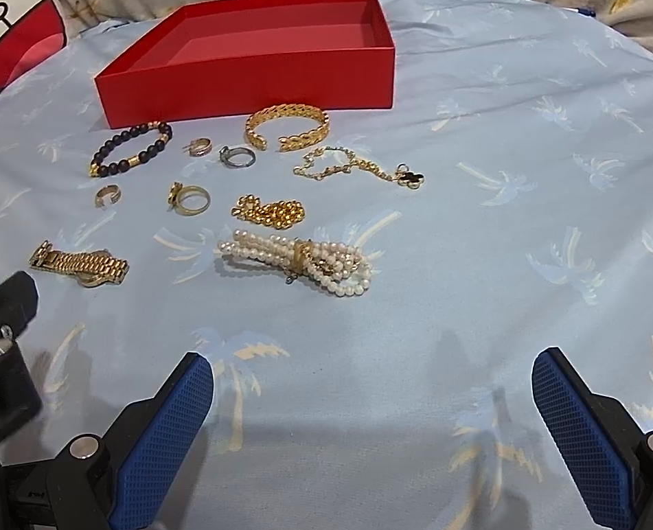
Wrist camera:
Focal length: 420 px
Depth ordering question: the spot at (275, 420) in front of the spot at (611, 250) relative to the camera? Return JSON. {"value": true}
Which is more close to camera, the spot at (516, 130) or the spot at (95, 275)? Return JSON. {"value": "spot at (95, 275)"}
quick check: the spot at (150, 369) or the spot at (470, 39) closer to cam? Return JSON. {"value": "spot at (150, 369)"}
Where along the depth axis is the spot at (188, 47), counting from the camera? Answer in centimeters. Return JSON. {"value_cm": 45.5}
Report the point-to-point distance between the spot at (611, 250) and the spot at (95, 275). Answer in centimeters. Return JSON. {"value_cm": 26.8}
